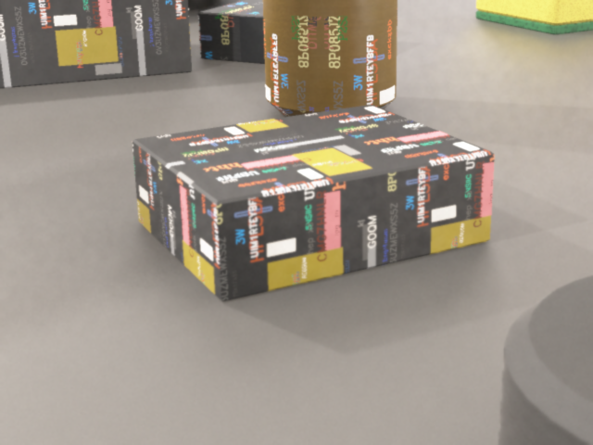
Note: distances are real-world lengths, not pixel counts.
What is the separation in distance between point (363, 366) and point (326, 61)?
0.744 feet

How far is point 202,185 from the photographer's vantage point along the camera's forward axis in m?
0.269

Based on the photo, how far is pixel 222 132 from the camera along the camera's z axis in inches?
12.66

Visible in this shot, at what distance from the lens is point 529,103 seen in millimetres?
472

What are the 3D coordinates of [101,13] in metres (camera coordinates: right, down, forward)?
(-0.107, -0.114, 0.531)

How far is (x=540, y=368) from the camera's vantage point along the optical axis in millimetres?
160

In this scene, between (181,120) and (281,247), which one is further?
(181,120)

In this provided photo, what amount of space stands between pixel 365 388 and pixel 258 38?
0.381 m

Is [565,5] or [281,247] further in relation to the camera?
[565,5]

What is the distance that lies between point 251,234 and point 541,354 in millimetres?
116

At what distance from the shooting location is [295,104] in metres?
0.444

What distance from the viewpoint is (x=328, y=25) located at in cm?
42.6

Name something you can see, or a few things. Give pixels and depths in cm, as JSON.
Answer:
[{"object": "box", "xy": [309, 197], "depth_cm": 26.9}]

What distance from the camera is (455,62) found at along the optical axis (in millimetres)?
568

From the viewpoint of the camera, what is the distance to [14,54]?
0.524 m

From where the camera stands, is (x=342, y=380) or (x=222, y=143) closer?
(x=342, y=380)

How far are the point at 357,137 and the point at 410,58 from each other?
283mm

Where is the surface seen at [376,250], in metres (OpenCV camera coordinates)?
(0.024, 0.008, 0.285)
